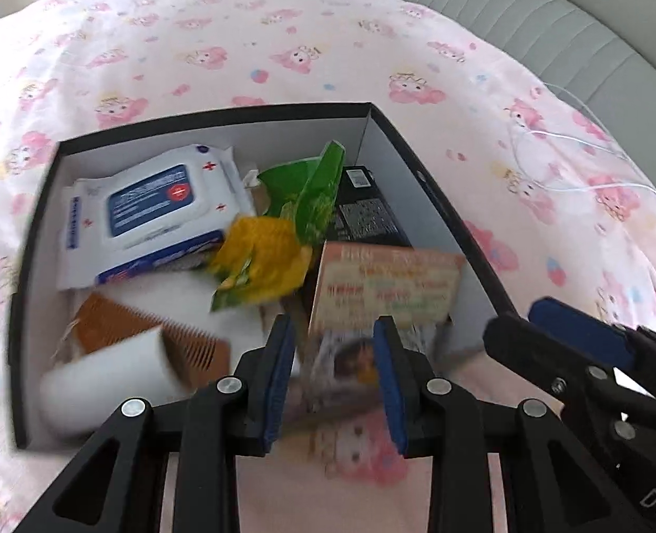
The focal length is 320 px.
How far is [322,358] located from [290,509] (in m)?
0.118

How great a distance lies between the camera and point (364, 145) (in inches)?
11.91

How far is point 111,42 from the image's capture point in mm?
422

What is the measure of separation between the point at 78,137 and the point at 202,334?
0.192m

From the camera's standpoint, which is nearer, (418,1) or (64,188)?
(64,188)

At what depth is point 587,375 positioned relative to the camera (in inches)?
2.68

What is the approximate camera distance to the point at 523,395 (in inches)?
8.77

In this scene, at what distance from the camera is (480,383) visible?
0.233m

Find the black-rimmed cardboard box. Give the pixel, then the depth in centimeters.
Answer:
(238, 118), 24.1 centimeters

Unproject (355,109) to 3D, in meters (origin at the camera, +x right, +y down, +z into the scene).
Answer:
(0.025, -0.144, 0.272)

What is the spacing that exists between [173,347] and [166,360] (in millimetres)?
23

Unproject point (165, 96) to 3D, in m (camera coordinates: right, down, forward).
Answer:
(-0.229, -0.232, 0.364)

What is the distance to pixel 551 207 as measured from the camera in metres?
0.321

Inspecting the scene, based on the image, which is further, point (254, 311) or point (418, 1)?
point (418, 1)

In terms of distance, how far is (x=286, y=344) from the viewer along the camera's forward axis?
10.2 cm

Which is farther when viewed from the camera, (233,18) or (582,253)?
(233,18)

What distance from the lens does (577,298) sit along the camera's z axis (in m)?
0.258
